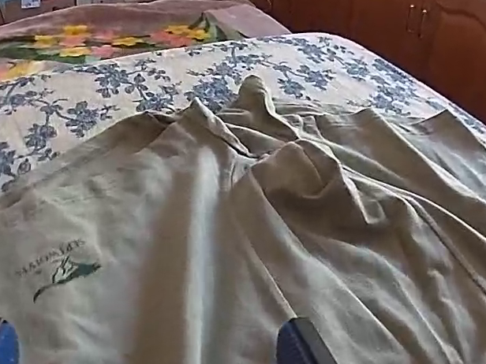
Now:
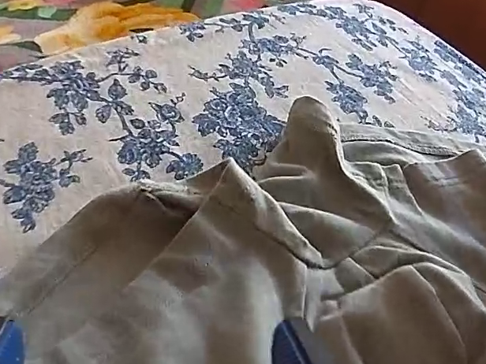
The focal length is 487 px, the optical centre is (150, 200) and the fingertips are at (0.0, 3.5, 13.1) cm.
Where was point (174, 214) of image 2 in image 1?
[163, 125]
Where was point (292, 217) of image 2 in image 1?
[231, 128]
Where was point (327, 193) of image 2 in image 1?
[256, 123]
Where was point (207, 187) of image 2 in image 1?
[184, 113]
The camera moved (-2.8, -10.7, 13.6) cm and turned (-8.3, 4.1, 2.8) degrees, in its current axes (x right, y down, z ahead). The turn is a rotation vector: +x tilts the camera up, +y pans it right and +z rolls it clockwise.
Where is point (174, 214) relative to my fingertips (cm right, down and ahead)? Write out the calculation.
Same point in image 1: (163, 125)
Lens distortion: small
Corrected for the turn = (163, 125) rotated by (8.3, -4.1, -2.8) degrees = (122, 51)
Shift in y = 51 - 214 = -163 px
Pixels from centre = 51 - 200 = -149 px
Depth = (focal length * move down - pixels from centre * move ahead) / shift = (487 * (-10.7) - (-149) * 13.6) / (-163) = (-5210.9 - (-2026.4)) / (-163) = -3184.5 / (-163) = 19.5 cm
Right of the camera = (x - centre x) * depth / focal length = (174 - 150) * 19.5 / 487 = 1.0 cm
Down from the camera = (y - centre y) * depth / focal length = (214 - 200) * 19.5 / 487 = 0.6 cm
From the fingertips = (right, down, depth) - fingertips = (1.0, 0.6, 19.5) - (0.0, 3.5, 13.1) = (1.0, -2.9, 6.4) cm
Is that point where the fingertips would close? no
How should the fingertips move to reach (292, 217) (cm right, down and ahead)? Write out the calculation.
Same point in image 1: (231, 128)
Lens distortion: small
Corrected for the turn = (231, 128) rotated by (8.3, -4.1, -2.8) degrees = (192, 52)
Shift in y = 52 - 217 = -165 px
Pixels from centre = 52 - 200 = -148 px
Depth = (focal length * move down - pixels from centre * move ahead) / shift = (487 * (-10.7) - (-148) * 13.6) / (-165) = (-5210.9 - (-2012.8)) / (-165) = -3198.1 / (-165) = 19.4 cm
Right of the camera = (x - centre x) * depth / focal length = (292 - 150) * 19.4 / 487 = 5.7 cm
Down from the camera = (y - centre y) * depth / focal length = (217 - 200) * 19.4 / 487 = 0.7 cm
From the fingertips = (right, down, depth) - fingertips = (5.7, 0.7, 19.4) - (0.0, 3.5, 13.1) = (5.7, -2.8, 6.3) cm
Is that point where the fingertips would close? no
